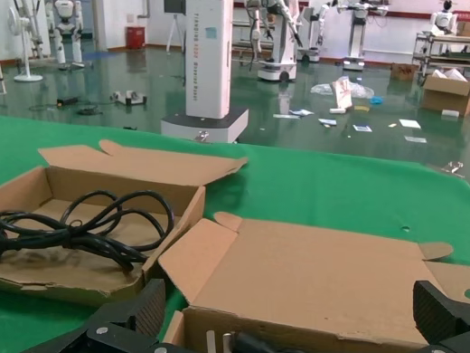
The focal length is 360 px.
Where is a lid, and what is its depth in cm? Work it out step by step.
Location: (140, 164)
Opposite edges: (40, 149), (229, 173)
Span in pixels = sqrt((229 - 40)^2 + (173 - 149)^2) = 191 px
Actual span ≈ 31.0 cm
Depth = focal length * actual span / span in pixels = 360 * 31.0 / 191 = 58.4 cm
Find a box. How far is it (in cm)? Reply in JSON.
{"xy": [80, 277], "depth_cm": 38.1}
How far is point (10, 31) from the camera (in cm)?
513.9
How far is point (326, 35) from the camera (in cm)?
668.8
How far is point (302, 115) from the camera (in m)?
3.994
